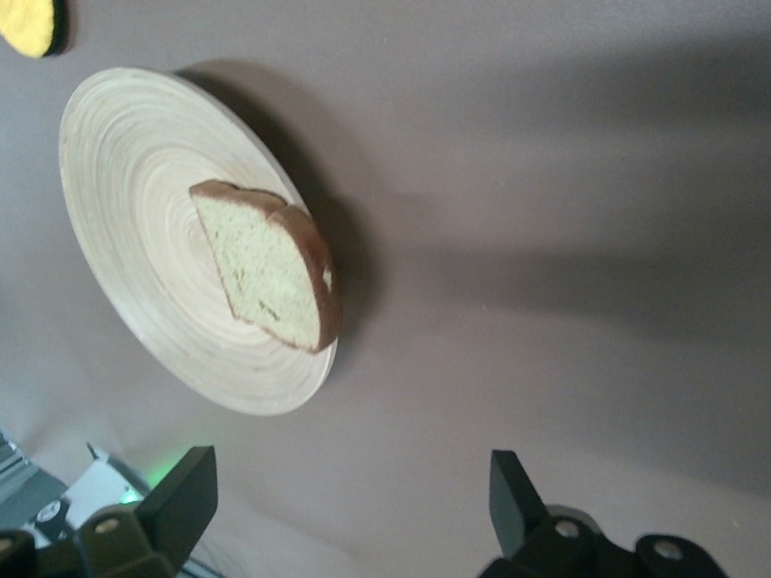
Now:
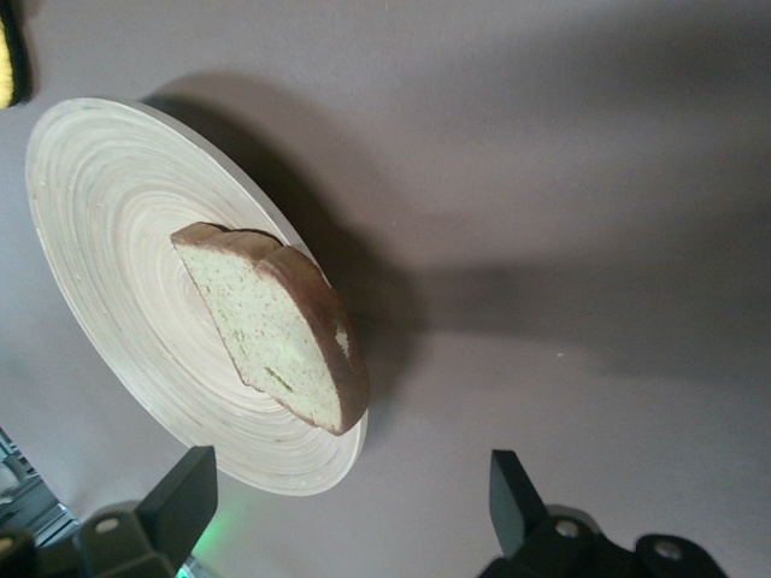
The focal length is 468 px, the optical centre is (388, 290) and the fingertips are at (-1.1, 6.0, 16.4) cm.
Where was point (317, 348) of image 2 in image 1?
[308, 281]
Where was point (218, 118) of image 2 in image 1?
[241, 98]
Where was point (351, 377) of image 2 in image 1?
[330, 307]
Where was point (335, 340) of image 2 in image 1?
[322, 277]
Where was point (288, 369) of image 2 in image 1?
[280, 300]
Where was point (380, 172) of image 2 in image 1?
[367, 157]
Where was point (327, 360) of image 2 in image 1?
[314, 291]
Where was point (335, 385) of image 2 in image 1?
[318, 312]
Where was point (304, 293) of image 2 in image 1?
[303, 240]
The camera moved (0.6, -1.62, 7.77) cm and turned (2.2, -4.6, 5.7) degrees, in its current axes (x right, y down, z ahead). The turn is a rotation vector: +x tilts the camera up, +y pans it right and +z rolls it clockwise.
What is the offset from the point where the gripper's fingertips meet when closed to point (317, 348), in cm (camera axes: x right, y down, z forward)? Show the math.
Same point in image 1: (308, 281)
Lens distortion: small
Corrected for the turn = (308, 281) rotated by (-2.2, 4.6, -5.7) degrees = (347, 305)
Disparity in y = 305 - 348 = -43 px
Pixels from centre = 305 - 290 = 15 px
Depth = (focal length * move down - pixels from centre * move ahead) / disparity = (468 * (-1.62) - 15 * 7.77) / (-43) = (-758.16 - 116.55) / (-43) = -874.71 / (-43) = 20.3 cm
Right of the camera = (x - centre x) * depth / focal length = (317 - 388) * 20.3 / 468 = -3.1 cm
Down from the camera = (y - centre y) * depth / focal length = (348 - 290) * 20.3 / 468 = 2.5 cm
Offset = (right, down, depth) - fingertips = (-3.1, 2.5, 20.3) - (-1.1, 6.0, 16.4) = (-2.0, -3.5, 3.9) cm
Is that point where the fingertips would close? no
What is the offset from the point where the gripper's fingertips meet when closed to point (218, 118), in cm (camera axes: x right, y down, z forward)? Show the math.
Same point in image 1: (241, 98)
Lens distortion: small
Corrected for the turn = (241, 98) rotated by (-2.2, 4.6, -5.7) degrees = (266, 136)
Disparity in x = 266 - 218 = 48 px
Pixels from centre = 266 - 388 = -122 px
Depth = (focal length * move right - pixels from centre * move ahead) / disparity = (468 * 0.6 - (-122) * 7.77) / 48 = (280.8 - (-947.94)) / 48 = 1228.74 / 48 = 25.6 cm
Right of the camera = (x - centre x) * depth / focal length = (218 - 388) * 25.6 / 468 = -9.3 cm
Down from the camera = (y - centre y) * depth / focal length = (118 - 290) * 25.6 / 468 = -9.4 cm
Offset = (right, down, depth) - fingertips = (-9.3, -9.4, 25.6) - (-1.1, 6.0, 16.4) = (-8.2, -15.4, 9.2) cm
Is that point where the fingertips would close? no
